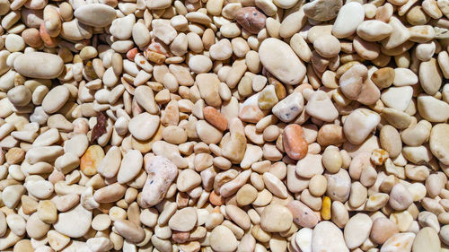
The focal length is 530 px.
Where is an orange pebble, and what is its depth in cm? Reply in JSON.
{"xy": [294, 142], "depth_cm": 41.1}
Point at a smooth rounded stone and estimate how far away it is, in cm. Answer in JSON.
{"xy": [157, 178], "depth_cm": 42.3}
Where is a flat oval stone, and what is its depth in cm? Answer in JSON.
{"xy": [39, 65], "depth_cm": 46.6}
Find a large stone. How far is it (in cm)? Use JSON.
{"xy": [281, 61], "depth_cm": 42.2}
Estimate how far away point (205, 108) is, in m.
0.434
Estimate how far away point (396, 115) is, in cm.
40.3
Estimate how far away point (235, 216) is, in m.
0.418
